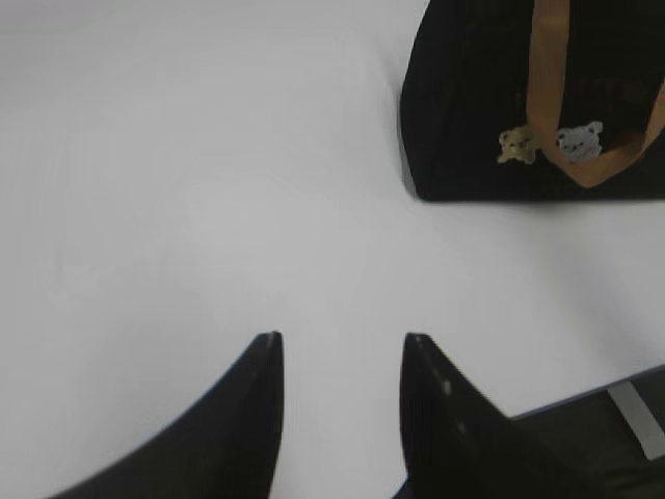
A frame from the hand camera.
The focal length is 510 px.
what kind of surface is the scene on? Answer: It's a plain, smooth white surface, like a tabletop.
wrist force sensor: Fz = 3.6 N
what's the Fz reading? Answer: 3.6 N
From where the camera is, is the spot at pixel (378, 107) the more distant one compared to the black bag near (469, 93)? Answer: yep
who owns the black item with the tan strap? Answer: Can't tell from a photo.
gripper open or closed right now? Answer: The gripper is open, with a clear gap between its two fingers.
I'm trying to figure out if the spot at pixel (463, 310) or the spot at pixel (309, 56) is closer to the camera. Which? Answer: the spot at pixel (463, 310)
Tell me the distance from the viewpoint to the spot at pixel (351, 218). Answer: 38.6 centimeters
